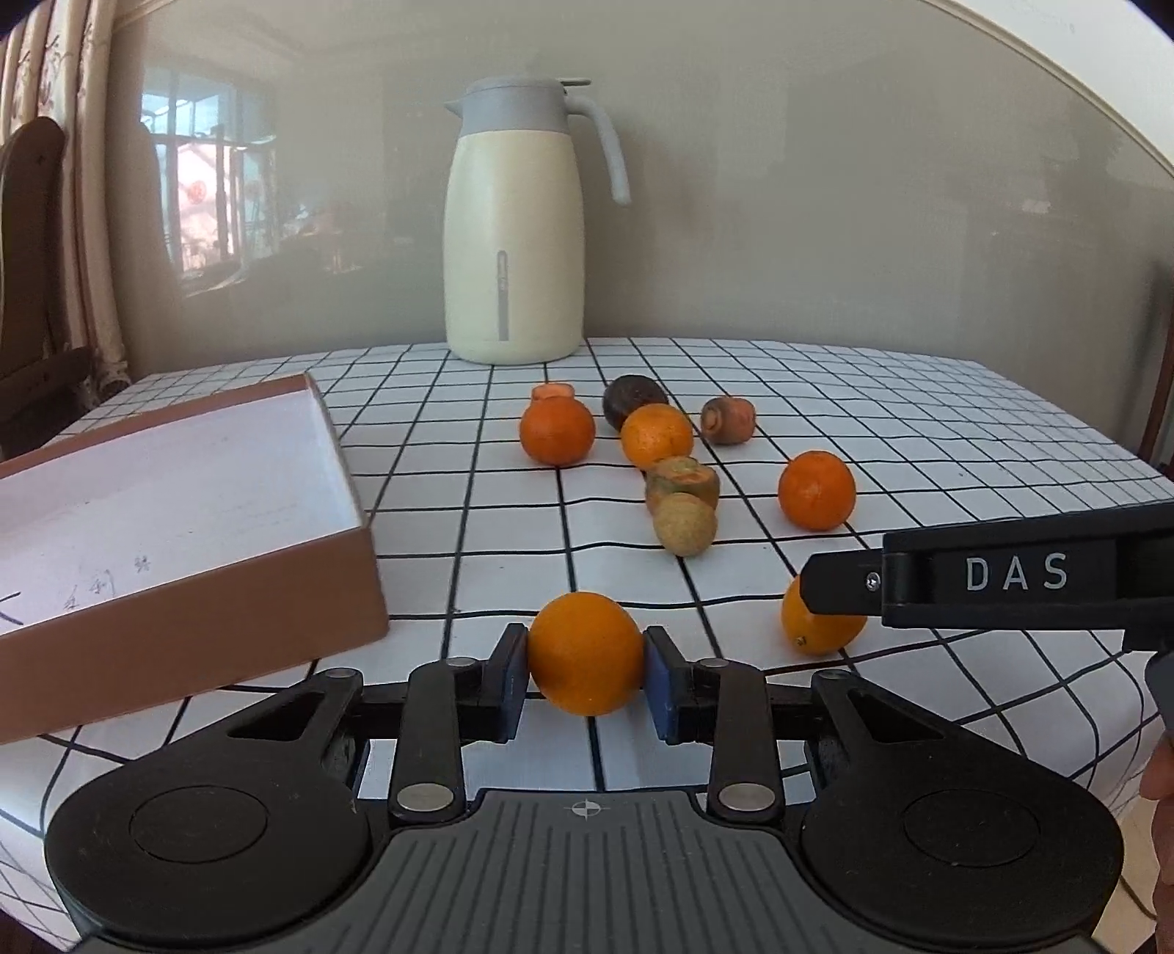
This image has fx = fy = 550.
A scanner reads this picture one horizontal line at a time, beginning with the bottom line. Which of the dark round fruit located at (629, 392) or the cream thermos jug does it reach first?
Answer:
The dark round fruit
If pixel size alone were used to judge real size, would that method overestimate or underestimate the small tan round fruit located at (682, 521) relative to the cream thermos jug?
Answer:
Overestimate
If depth is the z coordinate along the optical axis, pointing away from the lens, is the depth of the dark round fruit located at (629, 392) lower than that of the small tan round fruit located at (682, 521)?
Answer:
No
